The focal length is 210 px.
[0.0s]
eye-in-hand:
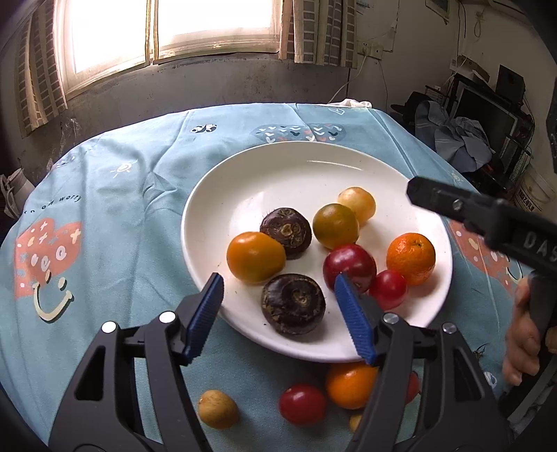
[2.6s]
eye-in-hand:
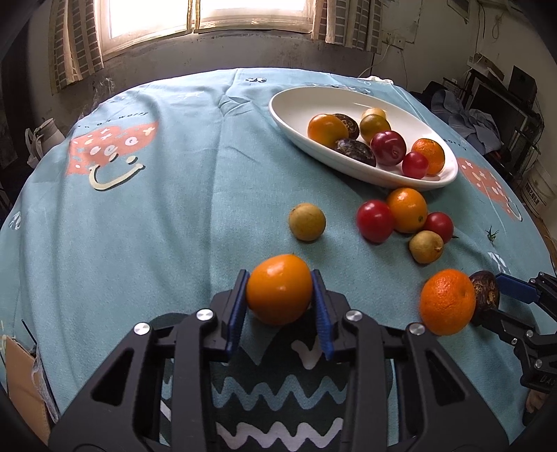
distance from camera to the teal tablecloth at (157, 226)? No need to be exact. 14 cm
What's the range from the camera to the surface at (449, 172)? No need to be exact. 19 cm
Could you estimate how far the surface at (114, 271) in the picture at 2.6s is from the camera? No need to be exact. 11 cm
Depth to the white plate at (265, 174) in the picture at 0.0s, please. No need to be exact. 25 cm
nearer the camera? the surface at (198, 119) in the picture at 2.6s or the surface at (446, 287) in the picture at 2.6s the surface at (446, 287) in the picture at 2.6s
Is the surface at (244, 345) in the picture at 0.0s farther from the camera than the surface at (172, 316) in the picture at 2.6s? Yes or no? yes
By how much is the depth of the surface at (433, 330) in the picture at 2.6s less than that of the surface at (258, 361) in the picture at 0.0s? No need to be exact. 3 cm
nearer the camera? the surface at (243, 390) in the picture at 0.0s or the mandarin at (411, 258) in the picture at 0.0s the surface at (243, 390) in the picture at 0.0s
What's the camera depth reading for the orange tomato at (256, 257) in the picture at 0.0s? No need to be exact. 14 cm
